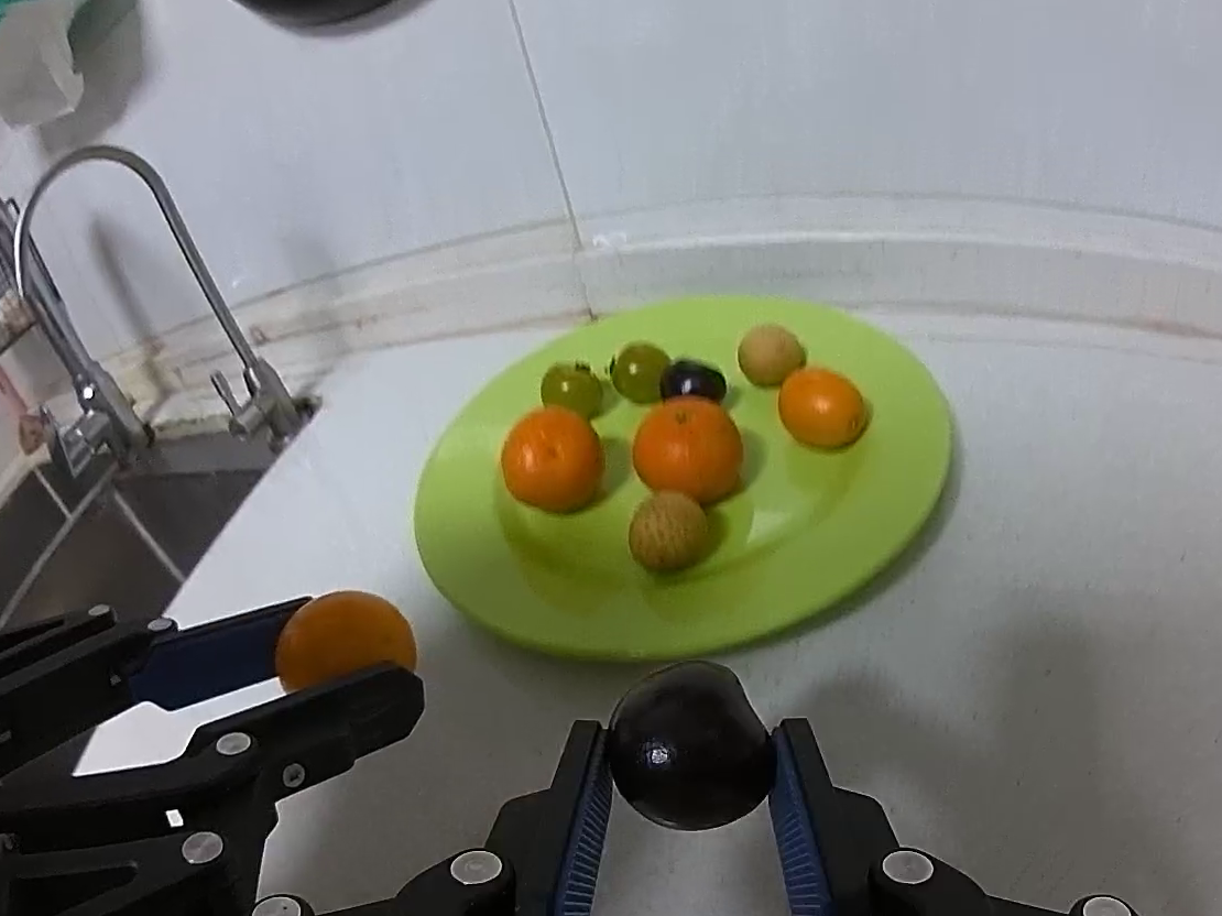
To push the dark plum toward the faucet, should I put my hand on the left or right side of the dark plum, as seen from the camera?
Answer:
right
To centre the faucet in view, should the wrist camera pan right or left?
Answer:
left
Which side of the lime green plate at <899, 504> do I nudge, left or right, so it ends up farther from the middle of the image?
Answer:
left
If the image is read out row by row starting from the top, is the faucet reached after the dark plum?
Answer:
no
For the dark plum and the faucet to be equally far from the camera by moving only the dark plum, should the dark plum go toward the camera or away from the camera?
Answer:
away from the camera
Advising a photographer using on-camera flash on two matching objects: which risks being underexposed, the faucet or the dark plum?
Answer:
the faucet
